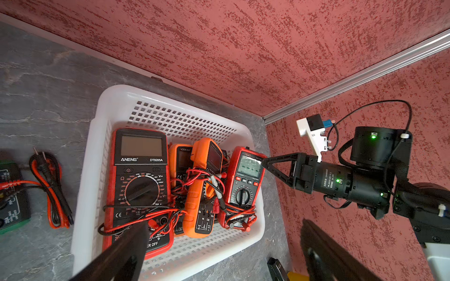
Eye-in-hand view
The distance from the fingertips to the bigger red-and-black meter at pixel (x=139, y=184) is 7.6 inches.
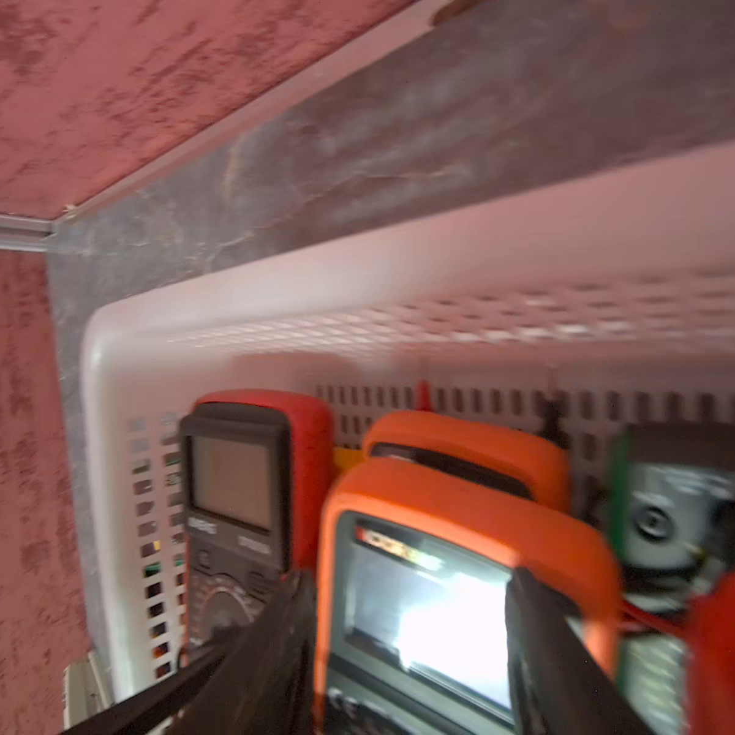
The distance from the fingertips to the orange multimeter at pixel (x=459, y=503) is 1.1 inches.
